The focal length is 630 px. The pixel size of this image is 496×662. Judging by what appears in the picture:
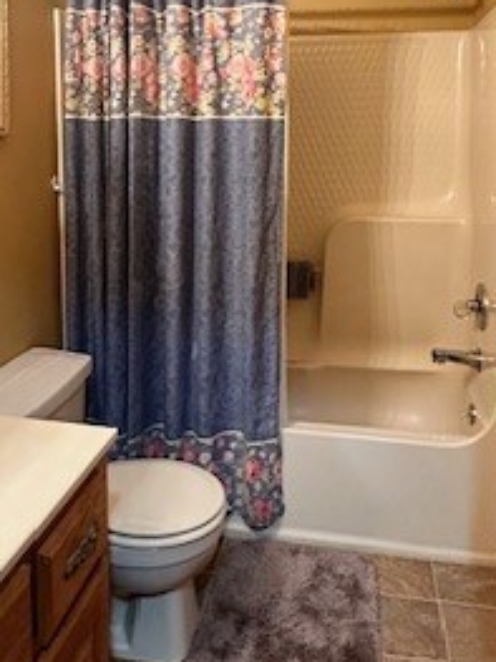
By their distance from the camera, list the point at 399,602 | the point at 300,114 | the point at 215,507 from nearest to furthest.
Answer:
the point at 215,507, the point at 399,602, the point at 300,114

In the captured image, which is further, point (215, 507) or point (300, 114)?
point (300, 114)

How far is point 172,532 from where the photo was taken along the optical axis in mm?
1724

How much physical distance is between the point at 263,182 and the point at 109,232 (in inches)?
21.2

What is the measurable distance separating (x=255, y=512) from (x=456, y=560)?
26.5 inches

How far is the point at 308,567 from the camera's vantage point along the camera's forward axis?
7.55 ft

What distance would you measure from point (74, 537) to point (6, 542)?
0.21 metres

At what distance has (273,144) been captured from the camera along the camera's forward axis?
6.32 feet

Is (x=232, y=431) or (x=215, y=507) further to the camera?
(x=232, y=431)

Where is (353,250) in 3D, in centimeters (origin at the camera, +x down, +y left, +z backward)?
(-39, -46, -279)

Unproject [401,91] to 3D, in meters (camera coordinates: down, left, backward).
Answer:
(-1.04, -0.66, -2.55)

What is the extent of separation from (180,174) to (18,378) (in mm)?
757

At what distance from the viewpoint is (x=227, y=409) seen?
86.4 inches

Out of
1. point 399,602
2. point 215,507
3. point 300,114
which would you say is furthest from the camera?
point 300,114

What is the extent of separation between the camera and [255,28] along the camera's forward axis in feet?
5.92

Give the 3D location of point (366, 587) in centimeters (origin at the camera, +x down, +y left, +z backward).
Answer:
(73, -36, -222)

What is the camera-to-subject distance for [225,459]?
7.34 ft

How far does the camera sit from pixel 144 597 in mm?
1924

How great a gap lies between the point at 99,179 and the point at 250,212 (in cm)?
52

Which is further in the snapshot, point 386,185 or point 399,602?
point 386,185

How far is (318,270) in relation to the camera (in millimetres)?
2877

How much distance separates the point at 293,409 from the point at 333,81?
1379mm

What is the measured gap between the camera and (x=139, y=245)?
2.08m
